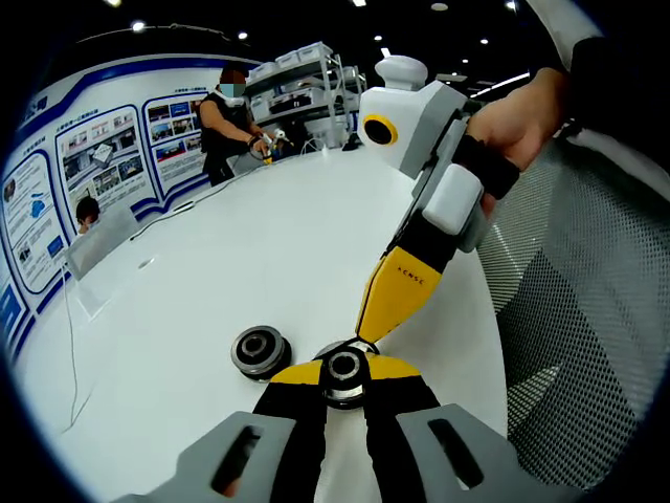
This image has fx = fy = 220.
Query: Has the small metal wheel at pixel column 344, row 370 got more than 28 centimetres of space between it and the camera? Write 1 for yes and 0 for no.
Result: 0
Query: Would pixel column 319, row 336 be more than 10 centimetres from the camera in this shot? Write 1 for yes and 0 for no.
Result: 1
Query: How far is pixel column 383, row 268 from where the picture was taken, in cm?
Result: The photo places pixel column 383, row 268 at a depth of 10.0 centimetres.
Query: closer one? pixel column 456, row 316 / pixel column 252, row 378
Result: Between pixel column 456, row 316 and pixel column 252, row 378, the one more in the foreground is pixel column 252, row 378.
